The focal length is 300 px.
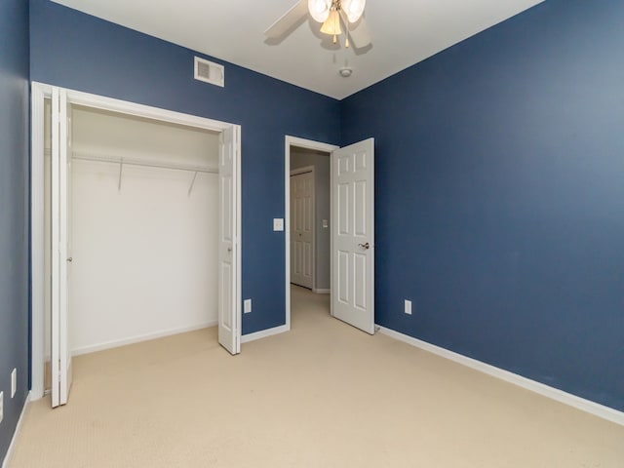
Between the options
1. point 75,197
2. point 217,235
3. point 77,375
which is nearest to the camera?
point 77,375

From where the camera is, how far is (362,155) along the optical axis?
329cm

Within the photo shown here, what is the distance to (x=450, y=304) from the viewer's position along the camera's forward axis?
272 cm

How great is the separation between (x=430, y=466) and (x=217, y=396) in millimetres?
1376

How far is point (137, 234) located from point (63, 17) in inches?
71.1

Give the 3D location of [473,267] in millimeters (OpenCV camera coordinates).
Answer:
(1357, 283, 2557)

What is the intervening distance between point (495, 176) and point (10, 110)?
10.3 feet

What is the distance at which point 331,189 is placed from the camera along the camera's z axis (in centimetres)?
376

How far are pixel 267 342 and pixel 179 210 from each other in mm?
1704

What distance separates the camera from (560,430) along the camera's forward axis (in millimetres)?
1788

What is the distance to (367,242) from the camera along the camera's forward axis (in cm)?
327

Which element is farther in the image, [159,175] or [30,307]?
[159,175]

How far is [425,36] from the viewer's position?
8.28 ft

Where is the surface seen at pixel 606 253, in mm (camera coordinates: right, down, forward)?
(1843, 119, 1899)

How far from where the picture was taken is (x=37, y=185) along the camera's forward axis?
6.69ft

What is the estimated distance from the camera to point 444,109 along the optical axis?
2.73 m

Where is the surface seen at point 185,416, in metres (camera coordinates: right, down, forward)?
(-0.78, 1.13, 1.88)

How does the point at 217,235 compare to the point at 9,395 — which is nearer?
the point at 9,395

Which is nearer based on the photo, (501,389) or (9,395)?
(9,395)

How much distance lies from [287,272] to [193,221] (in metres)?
1.20

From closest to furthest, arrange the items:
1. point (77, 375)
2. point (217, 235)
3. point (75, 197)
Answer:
1. point (77, 375)
2. point (75, 197)
3. point (217, 235)

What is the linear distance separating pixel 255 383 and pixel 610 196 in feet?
8.75

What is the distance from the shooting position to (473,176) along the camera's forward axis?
2541mm
